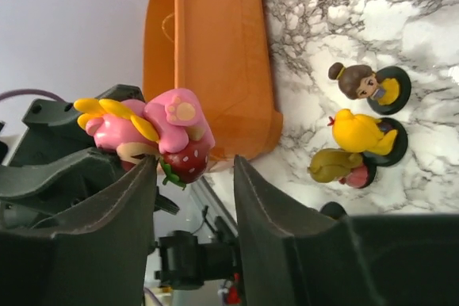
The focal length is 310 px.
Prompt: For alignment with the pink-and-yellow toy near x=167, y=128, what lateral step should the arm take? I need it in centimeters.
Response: left 1.1 centimeters

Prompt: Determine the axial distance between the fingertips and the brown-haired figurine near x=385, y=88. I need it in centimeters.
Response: 12.0 centimeters

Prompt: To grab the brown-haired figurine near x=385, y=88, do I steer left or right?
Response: right

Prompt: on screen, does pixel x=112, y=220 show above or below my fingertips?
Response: below

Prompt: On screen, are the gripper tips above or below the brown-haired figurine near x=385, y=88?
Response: below

